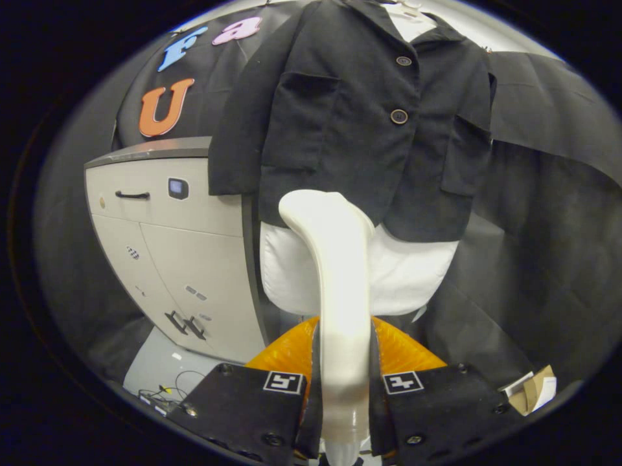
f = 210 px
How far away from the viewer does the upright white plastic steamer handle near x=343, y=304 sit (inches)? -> 4.3 in
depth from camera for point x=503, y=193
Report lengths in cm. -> 56.6 cm
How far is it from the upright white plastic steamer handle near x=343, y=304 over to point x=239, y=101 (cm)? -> 28.9 cm
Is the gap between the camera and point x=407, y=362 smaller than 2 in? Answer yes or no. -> No
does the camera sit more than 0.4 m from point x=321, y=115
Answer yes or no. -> No
